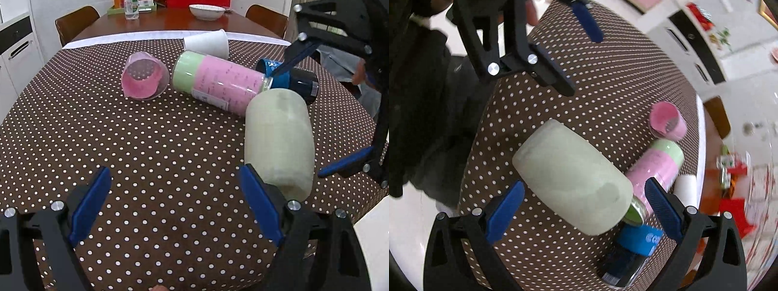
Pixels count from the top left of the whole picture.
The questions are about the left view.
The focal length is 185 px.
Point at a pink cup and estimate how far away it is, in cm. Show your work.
Position in the image: (145, 79)
Endpoints: (139, 100), (152, 55)
Size in pixels = √((152 - 139)² + (100 - 55)²) = 47 px
Actual size ≈ 6.9 cm
Depth = focal length × actual size / size in pixels = 185 × 6.9 / 47 = 27.2 cm
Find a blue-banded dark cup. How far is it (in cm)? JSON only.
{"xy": [290, 77], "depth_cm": 24.6}
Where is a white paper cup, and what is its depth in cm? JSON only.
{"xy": [208, 43], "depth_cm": 35.0}
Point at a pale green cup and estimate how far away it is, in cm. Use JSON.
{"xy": [278, 140], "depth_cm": 13.9}
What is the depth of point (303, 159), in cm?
12.3
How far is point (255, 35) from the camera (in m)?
0.602
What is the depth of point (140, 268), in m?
0.114
